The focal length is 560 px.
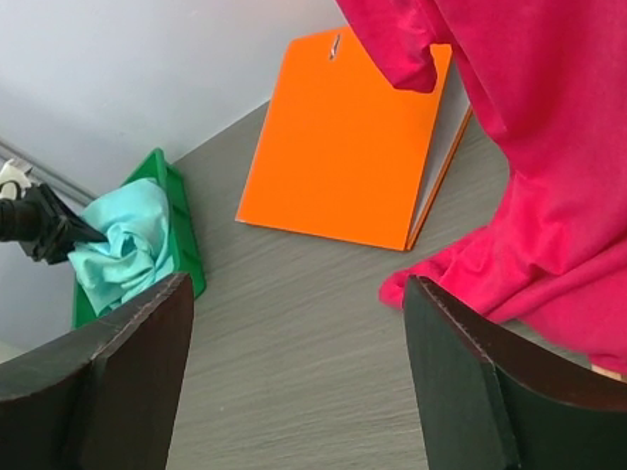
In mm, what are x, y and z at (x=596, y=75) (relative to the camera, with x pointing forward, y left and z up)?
(299, -154, 87)

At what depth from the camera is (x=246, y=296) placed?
0.712 meters

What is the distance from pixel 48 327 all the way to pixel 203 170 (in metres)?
0.415

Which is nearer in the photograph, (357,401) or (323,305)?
(357,401)

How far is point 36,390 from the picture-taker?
0.070 meters

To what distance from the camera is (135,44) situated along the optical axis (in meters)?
0.871

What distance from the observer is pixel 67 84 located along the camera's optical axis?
94.0cm

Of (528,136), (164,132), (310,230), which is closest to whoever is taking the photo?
(528,136)

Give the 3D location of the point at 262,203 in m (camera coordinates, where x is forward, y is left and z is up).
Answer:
(0.758, 0.070, 0.044)

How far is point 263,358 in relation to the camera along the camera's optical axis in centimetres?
63.4

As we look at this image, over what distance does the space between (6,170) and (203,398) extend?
436 mm

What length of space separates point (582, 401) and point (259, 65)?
2.911 ft

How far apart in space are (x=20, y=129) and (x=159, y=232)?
0.454 meters

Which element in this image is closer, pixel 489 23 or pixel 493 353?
pixel 493 353

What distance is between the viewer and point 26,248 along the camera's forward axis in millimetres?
760

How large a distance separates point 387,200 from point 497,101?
9.31 inches

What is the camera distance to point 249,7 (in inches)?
32.03

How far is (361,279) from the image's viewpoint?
0.591m

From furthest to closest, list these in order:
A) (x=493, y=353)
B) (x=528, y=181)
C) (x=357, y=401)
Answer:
1. (x=357, y=401)
2. (x=528, y=181)
3. (x=493, y=353)

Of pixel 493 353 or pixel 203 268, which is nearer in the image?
pixel 493 353

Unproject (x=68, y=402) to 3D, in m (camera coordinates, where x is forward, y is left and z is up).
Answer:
(0.073, 0.032, -0.022)

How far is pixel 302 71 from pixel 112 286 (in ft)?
1.358

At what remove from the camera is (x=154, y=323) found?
0.113 meters
